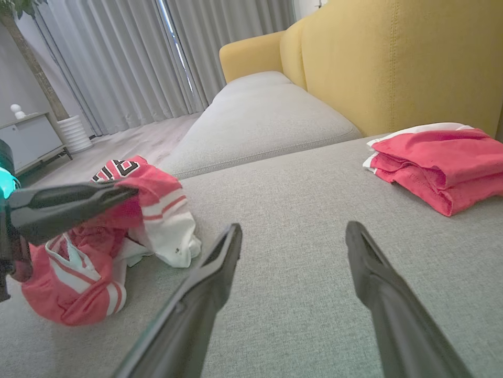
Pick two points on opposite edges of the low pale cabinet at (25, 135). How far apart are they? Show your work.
Real size ≈ 38.0 cm
Opposite edges: (19, 119), (37, 163)
Apparent size = √((37 − 19)² + (163 − 119)²) = 48 px
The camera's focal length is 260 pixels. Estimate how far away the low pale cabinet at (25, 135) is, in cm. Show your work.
Distance = focal length × real size / apparent size = 260 × 38.0 / 48 = 205.8 cm
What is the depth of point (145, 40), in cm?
298.0
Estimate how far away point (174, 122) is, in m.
3.17
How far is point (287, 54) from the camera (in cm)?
190.7
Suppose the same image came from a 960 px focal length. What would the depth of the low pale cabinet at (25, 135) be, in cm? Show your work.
Distance = focal length × real size / apparent size = 960 × 38.0 / 48 = 760.0 cm
